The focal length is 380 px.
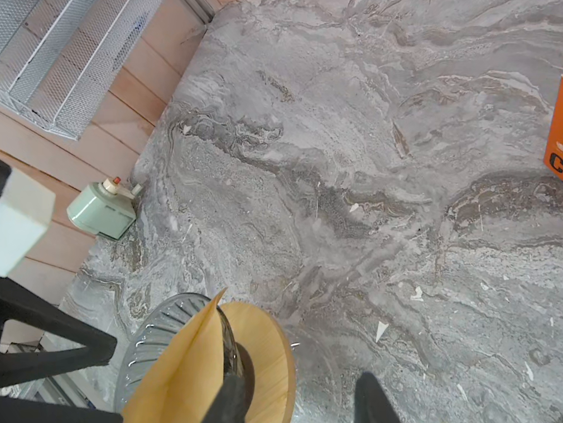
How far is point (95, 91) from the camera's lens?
24.06 inches

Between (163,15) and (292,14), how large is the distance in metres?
0.32

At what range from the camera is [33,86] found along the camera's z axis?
23.94 inches

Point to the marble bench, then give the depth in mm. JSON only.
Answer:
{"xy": [426, 143], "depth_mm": 424}

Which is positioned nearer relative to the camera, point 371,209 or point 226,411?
point 226,411

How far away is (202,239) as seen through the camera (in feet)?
1.84

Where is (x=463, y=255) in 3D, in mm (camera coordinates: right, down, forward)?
(178, 39, 360)

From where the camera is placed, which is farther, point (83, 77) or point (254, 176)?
point (83, 77)

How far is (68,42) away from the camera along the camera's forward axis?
0.65 metres

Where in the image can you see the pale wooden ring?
(272, 375)

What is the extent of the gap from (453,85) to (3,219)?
0.45m

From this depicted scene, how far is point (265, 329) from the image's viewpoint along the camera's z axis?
1.000 ft

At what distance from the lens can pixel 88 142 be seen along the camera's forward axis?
749 millimetres

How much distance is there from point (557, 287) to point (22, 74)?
0.74m

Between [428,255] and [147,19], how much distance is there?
1.972 ft

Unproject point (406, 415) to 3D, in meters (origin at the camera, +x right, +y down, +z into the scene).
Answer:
(0.111, 0.167, 0.339)

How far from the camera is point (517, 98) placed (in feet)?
1.26

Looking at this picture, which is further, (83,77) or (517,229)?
(83,77)

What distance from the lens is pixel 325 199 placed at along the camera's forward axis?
0.47 m
